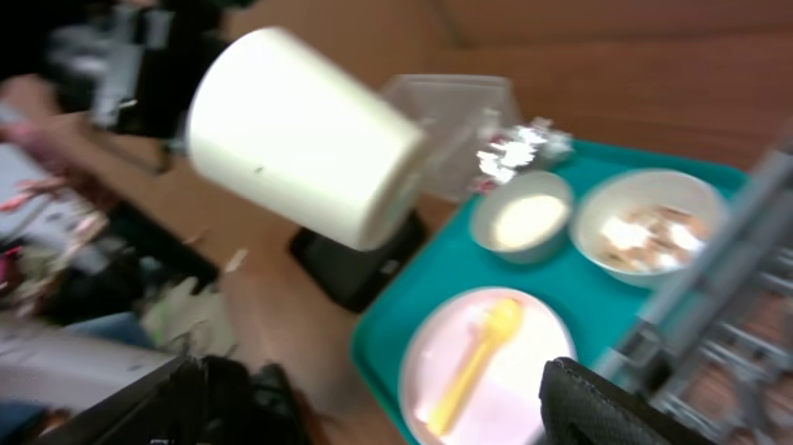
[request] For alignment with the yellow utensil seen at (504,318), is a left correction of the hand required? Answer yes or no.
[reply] No
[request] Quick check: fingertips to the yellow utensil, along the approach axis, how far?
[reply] The yellow utensil: 29.9cm.
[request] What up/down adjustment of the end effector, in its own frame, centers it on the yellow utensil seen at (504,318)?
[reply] Move 21.0cm down.
